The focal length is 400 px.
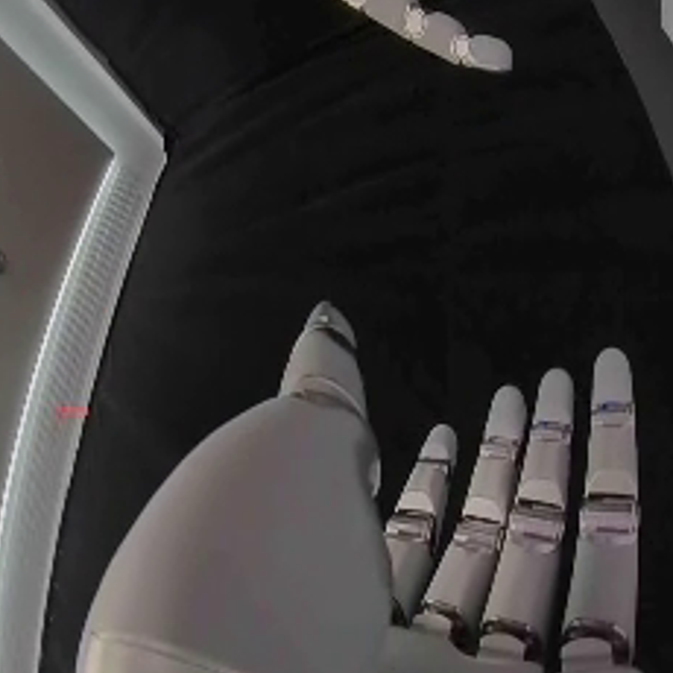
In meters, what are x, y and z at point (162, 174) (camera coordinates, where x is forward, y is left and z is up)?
(1.550, 0.719, 0.555)

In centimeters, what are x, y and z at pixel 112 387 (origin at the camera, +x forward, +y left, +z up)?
(117.9, 72.4, -12.0)

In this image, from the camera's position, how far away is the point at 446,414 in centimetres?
62.0

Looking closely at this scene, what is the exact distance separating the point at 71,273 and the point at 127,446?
59.1cm

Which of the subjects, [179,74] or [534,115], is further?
[179,74]

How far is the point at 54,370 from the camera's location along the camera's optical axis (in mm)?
1164

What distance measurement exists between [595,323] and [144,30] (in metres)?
1.56

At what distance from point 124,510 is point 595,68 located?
4.719ft

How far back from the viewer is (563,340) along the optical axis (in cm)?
56.8

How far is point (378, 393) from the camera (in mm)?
696

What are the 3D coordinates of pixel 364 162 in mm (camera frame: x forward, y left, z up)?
(947, -67, 338)

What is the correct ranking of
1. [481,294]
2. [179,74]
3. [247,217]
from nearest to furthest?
[481,294] → [247,217] → [179,74]

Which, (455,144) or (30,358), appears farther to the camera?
(30,358)

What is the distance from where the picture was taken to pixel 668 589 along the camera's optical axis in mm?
358

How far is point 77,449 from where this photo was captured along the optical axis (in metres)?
1.19

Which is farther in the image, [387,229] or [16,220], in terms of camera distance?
[16,220]

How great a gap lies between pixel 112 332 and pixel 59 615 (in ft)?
2.61

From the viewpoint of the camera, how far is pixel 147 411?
1033 mm

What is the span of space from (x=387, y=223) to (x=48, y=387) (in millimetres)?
1161

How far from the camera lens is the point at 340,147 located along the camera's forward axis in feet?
3.31

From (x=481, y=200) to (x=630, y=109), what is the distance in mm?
356

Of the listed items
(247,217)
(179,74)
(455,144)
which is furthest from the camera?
(179,74)

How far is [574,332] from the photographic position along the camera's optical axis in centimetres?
56.3
